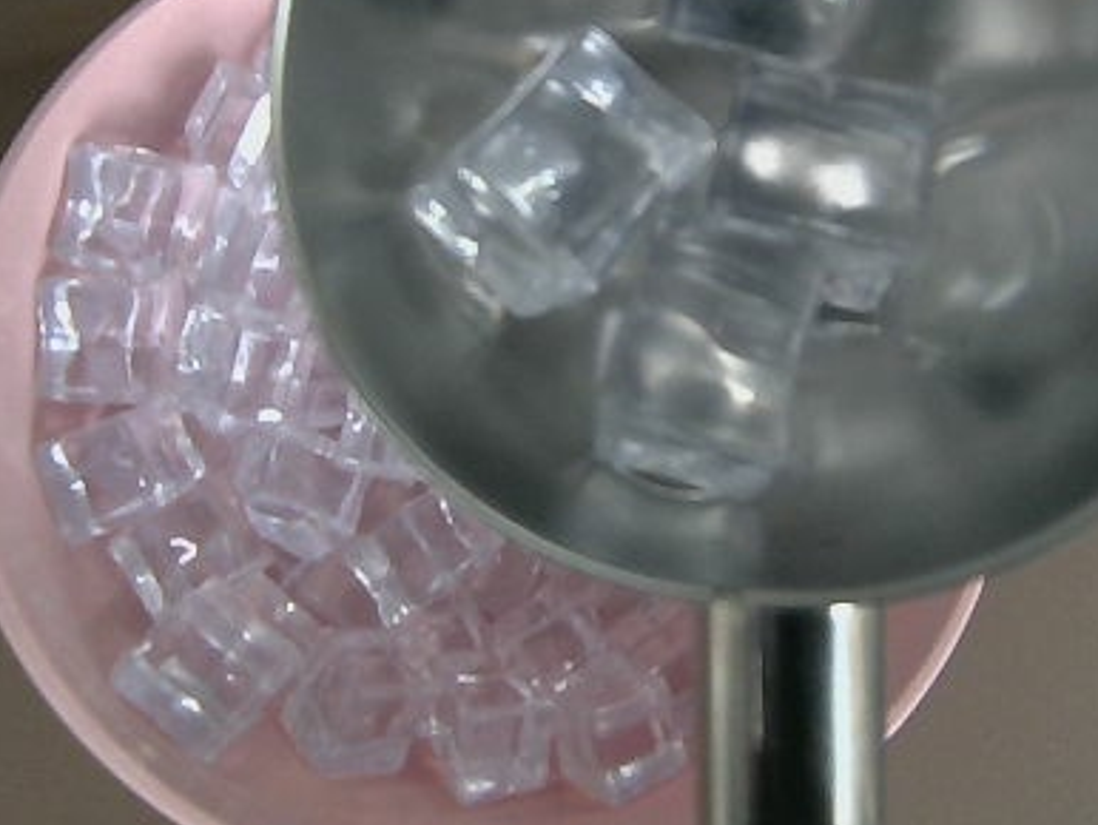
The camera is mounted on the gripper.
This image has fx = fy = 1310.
Please work out how wide the ice at (536, 200) is.
Answer:
It measures about 19 mm.
What would the ice at (536, 200) measure tip to tip?
Answer:
Roughly 27 mm.
Let me know the depth of the ice at (536, 200).
Answer:
Looks like 131 mm.
